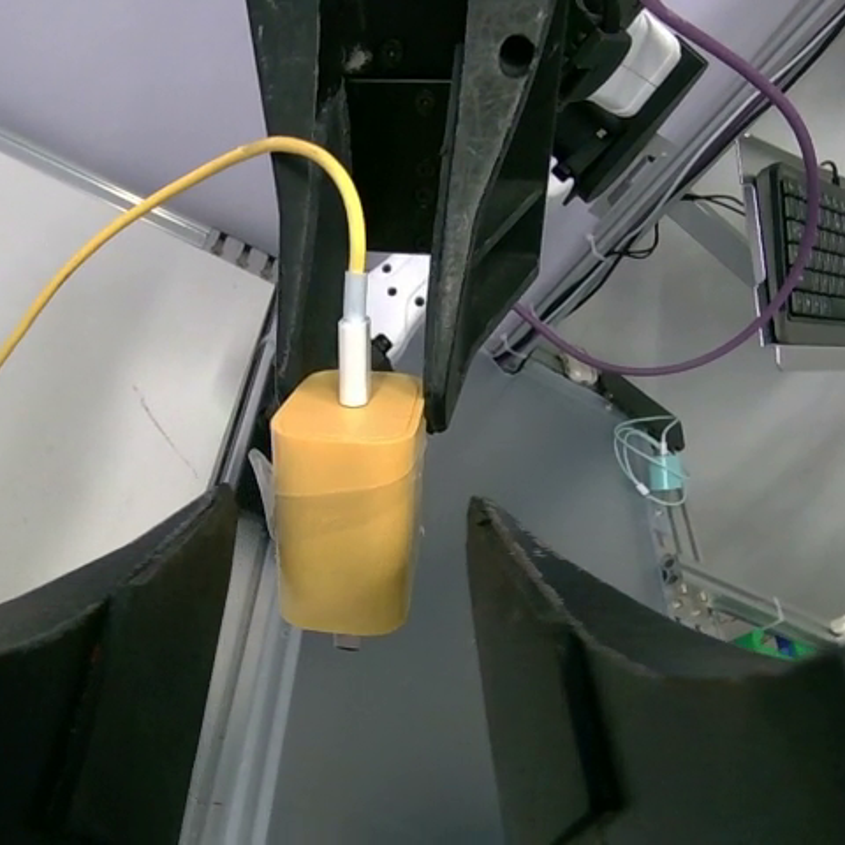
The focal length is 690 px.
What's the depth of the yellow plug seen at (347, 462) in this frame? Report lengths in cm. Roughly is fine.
The distance from the camera to the yellow plug seen at (347, 462) is 13 centimeters.
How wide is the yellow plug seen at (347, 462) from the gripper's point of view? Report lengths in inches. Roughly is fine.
The breadth of the yellow plug seen at (347, 462) is about 1 inch.
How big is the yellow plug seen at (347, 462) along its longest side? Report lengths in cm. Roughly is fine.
The true length of the yellow plug seen at (347, 462), not its pixel size, is 5 centimeters.
